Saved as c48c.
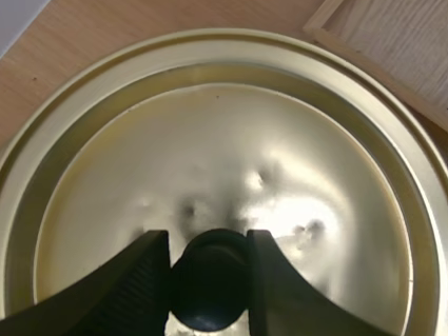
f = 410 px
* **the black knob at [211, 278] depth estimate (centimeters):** 12.1
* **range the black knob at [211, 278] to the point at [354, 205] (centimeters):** 5.9
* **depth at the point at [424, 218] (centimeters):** 13.8
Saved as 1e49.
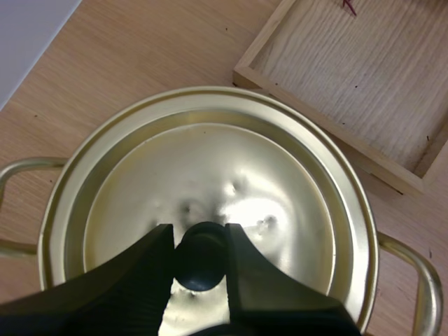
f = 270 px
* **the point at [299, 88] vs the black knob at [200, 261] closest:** black knob at [200, 261]
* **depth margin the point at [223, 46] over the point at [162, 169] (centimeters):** 7.7
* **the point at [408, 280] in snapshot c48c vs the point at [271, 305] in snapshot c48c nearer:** point at [271, 305] in snapshot c48c
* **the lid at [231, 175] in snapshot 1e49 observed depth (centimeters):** 14.5
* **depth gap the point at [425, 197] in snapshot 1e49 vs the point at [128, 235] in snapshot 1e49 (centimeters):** 6.4
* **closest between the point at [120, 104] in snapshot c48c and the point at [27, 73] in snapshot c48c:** point at [120, 104] in snapshot c48c
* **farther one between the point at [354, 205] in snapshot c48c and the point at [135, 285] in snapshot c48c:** point at [354, 205] in snapshot c48c
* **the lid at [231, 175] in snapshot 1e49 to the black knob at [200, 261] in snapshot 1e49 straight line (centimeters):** 4.7
